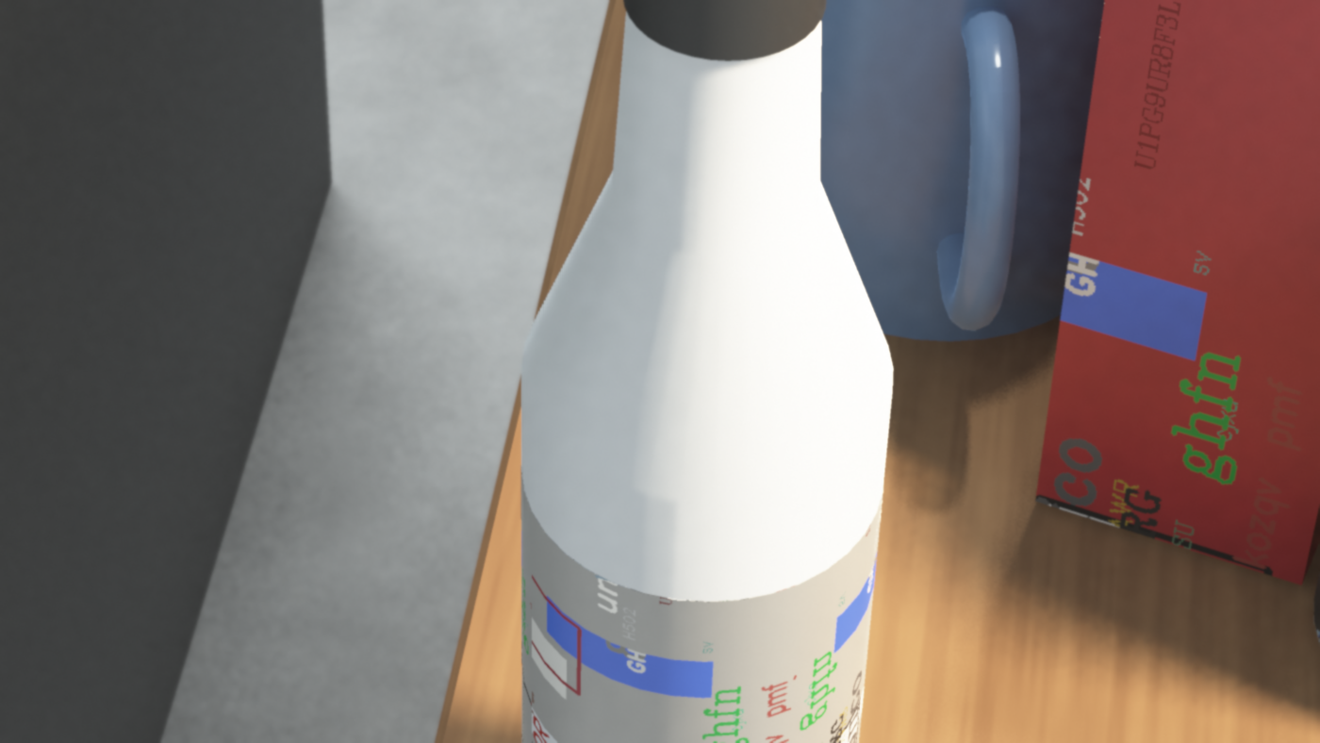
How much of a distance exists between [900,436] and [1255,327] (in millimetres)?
97

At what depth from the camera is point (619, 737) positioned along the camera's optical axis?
0.610m

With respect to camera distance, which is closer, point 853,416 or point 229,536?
point 853,416

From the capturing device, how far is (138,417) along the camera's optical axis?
5.495 ft

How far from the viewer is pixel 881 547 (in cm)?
74.9

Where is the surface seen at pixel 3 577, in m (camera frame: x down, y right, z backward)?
(0.083, -0.264, -1.464)

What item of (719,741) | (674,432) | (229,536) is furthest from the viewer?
(229,536)

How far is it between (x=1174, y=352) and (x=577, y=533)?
17.7 centimetres

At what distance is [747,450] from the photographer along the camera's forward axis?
563 millimetres

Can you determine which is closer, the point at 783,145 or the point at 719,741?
the point at 783,145

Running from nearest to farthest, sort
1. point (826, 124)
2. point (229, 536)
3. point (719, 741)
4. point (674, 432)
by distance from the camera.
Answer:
point (674, 432), point (719, 741), point (826, 124), point (229, 536)

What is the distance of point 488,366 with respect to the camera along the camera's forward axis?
2.005 metres

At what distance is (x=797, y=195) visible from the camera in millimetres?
548

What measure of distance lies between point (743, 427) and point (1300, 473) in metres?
0.198

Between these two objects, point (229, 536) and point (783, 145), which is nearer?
point (783, 145)

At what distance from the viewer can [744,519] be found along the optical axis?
22.42 inches

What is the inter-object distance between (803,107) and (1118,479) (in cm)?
22.6

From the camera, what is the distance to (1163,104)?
675mm

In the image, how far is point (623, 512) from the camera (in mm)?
572

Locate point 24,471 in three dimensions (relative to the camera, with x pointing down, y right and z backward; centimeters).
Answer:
(4.1, -25.8, -147.8)

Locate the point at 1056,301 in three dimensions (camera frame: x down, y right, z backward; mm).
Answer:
(-15, 87, -796)

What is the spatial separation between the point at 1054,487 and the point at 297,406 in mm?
1257

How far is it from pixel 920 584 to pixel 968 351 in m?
0.070
